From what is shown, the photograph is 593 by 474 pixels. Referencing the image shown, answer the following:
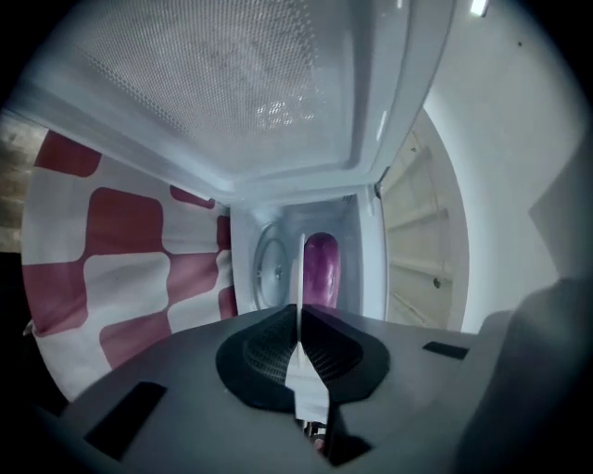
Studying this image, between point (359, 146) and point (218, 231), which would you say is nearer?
point (359, 146)

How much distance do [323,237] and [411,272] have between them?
183.38 inches

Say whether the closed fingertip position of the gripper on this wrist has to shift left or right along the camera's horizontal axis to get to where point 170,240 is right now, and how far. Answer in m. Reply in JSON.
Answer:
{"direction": "left", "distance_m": 0.150}

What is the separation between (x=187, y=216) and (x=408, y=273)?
4.92 metres

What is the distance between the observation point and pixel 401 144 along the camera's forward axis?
0.302ft

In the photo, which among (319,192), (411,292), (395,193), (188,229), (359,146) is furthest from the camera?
(395,193)

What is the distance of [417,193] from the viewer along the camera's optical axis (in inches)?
114.60

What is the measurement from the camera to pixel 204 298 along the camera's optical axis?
161mm

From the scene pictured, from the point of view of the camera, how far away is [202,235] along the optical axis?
17.2cm

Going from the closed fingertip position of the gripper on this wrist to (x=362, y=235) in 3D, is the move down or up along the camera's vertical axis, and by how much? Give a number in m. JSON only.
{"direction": "up", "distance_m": 0.054}

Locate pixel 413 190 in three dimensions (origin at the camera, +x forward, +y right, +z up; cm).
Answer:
(304.0, 315.9, 124.4)

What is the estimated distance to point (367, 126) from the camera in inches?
3.23

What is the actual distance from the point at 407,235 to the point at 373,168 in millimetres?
4762

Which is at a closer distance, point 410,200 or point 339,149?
point 339,149

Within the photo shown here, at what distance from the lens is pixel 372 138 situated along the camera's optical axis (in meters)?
0.09

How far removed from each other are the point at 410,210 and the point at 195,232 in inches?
186.79

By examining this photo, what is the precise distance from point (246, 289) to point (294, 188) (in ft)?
0.54

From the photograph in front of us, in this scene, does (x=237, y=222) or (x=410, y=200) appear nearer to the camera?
(x=237, y=222)

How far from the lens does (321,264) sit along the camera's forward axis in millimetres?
140

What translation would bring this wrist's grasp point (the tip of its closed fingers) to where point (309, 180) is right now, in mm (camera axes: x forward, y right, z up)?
(59, 7, 123)

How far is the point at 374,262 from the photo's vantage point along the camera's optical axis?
0.18 m

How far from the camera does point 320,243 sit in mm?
142

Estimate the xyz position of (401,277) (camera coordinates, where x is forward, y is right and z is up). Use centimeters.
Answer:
(379.1, 336.6, -133.2)

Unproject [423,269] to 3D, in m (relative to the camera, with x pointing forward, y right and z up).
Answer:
(2.770, 3.210, -0.859)

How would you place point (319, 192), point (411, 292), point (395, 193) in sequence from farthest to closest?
1. point (395, 193)
2. point (411, 292)
3. point (319, 192)

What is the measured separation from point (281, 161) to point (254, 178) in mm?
44

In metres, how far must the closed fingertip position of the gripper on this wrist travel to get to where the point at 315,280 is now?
0.03
